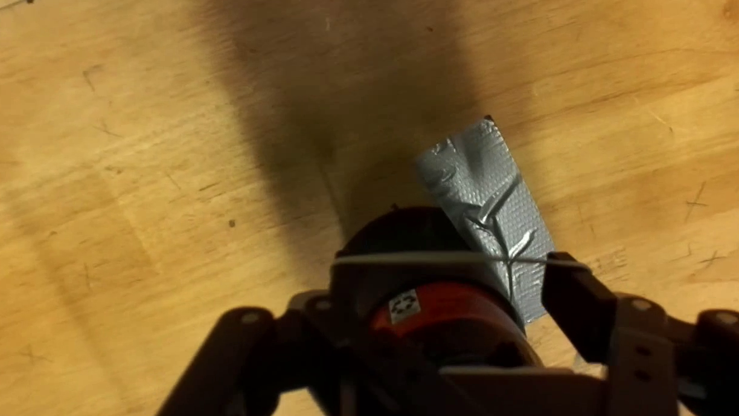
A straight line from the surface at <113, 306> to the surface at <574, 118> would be 289 millimeters long.
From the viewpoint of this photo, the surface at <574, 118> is 243 millimeters away.
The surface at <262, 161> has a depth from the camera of 245 millimeters.
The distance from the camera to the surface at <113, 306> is 268 millimeters.
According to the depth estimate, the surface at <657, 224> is 263 millimeters from the camera.
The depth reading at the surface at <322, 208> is 254 millimeters.
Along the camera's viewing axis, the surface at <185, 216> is 253 millimeters out.
